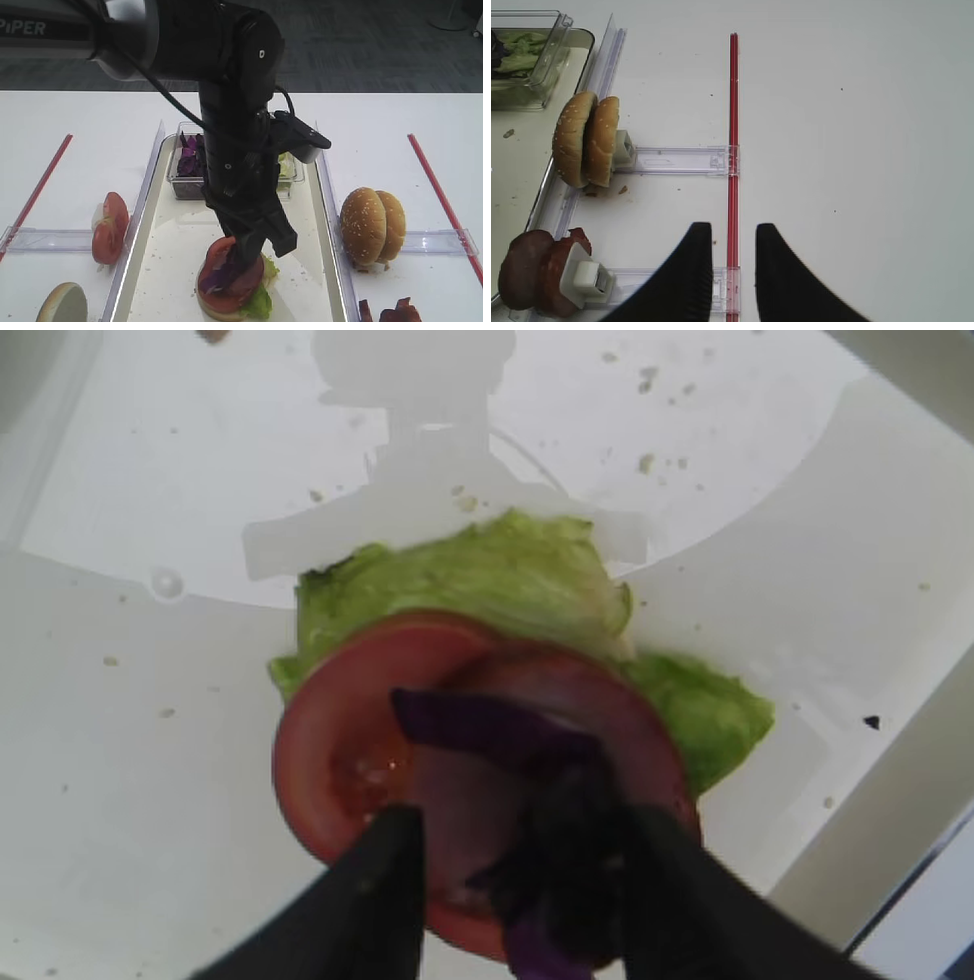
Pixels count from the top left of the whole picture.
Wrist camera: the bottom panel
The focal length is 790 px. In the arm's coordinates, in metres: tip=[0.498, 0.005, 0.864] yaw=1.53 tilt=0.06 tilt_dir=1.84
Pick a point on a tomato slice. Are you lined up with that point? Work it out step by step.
Tomato slice: pixel (349, 759)
Where the gripper would land: (522, 841)
Gap right in the image ≈ -0.033 m
Gap up in the image ≈ -0.001 m
Image right, in the arm's axes = (cos(yaw), sin(yaw)) = (cos(1.53), sin(1.53)) = (0.041, 0.999)
Image up, in the arm's axes = (-sin(yaw), cos(yaw)) = (-0.999, 0.041)
Move = gap right × image right + gap up × image up = -0.033 × (0.041, 0.999) + (-0.001) × (-0.999, 0.041) = (0.000, -0.033) m
Goal = tip + move = (0.498, 0.005) + (0.000, -0.033) = (0.498, -0.028) m
Distance to move = √(0.000² + (-0.033)²) = 0.033 m
Lined up (within 0.02 m)? 0.033 ≥ 0.02, so no
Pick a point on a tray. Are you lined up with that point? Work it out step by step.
Tray: pixel (145, 864)
Where the gripper would land: (522, 841)
Gap right in the image ≈ -0.089 m
Gap up in the image ≈ -0.042 m
Image right, in the arm's axes = (cos(yaw), sin(yaw)) = (cos(1.53), sin(1.53)) = (0.041, 0.999)
Image up, in the arm's axes = (-sin(yaw), cos(yaw)) = (-0.999, 0.041)
Move = gap right × image right + gap up × image up = -0.089 × (0.041, 0.999) + (-0.042) × (-0.999, 0.041) = (0.038, -0.091) m
Goal = tip + move = (0.498, 0.005) + (0.038, -0.091) = (0.536, -0.086) m
Distance to move = √(0.038² + (-0.091)²) = 0.099 m
Lined up (within 0.02 m)? 0.099 ≥ 0.02, so no
